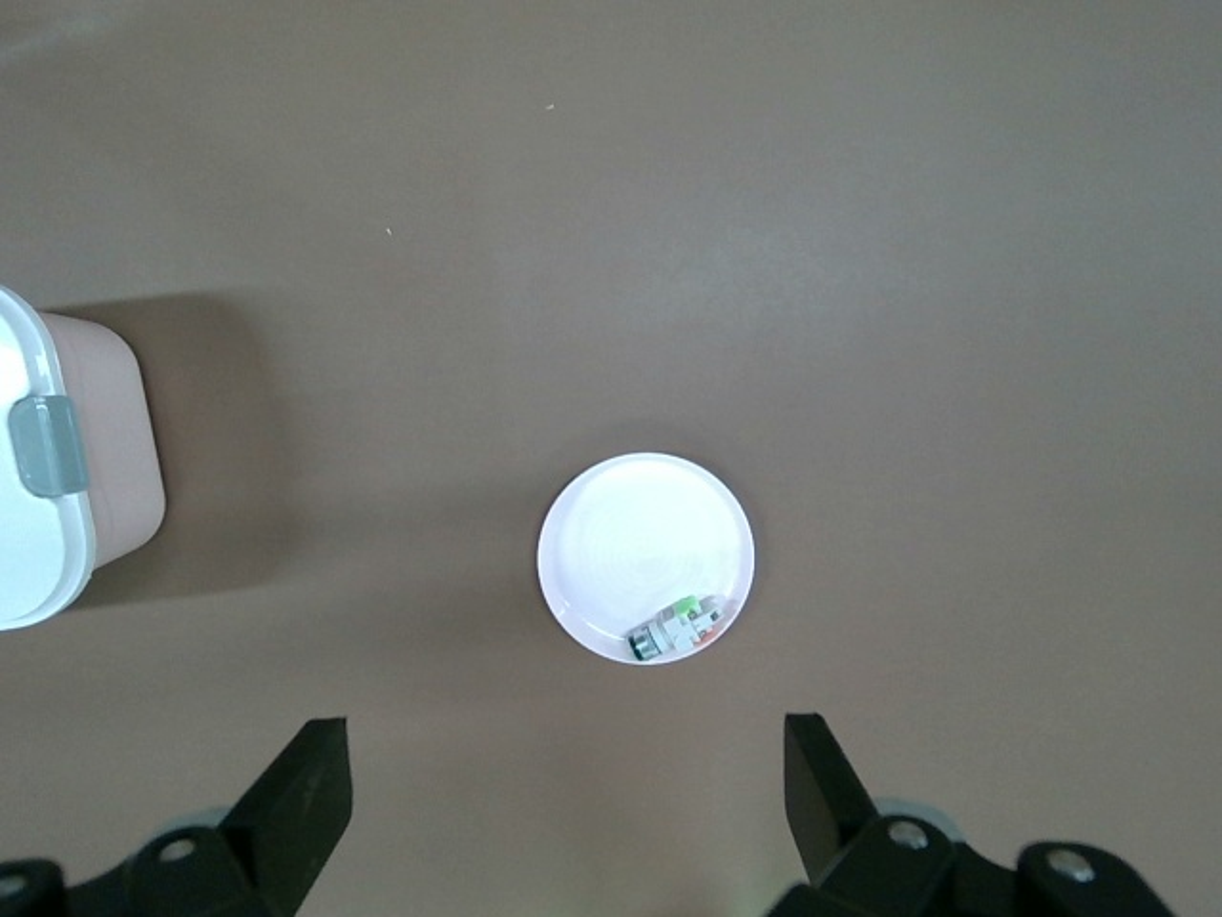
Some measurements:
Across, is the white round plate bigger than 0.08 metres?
yes

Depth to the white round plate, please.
approximately 0.642 metres

